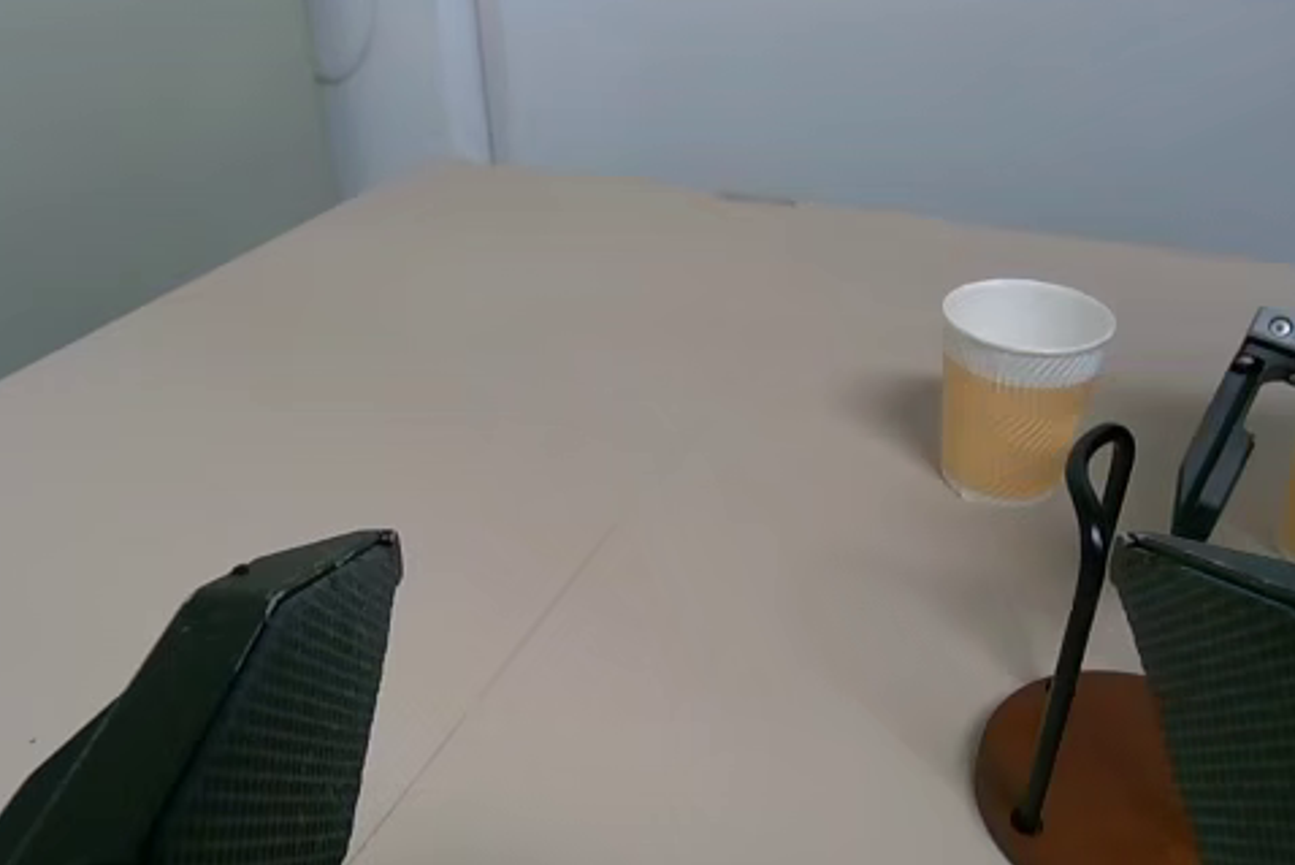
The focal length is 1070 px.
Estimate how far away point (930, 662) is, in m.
0.379
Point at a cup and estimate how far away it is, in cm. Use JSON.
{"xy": [1028, 370], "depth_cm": 41.4}
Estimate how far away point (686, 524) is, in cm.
44.7
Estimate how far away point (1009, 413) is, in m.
0.430
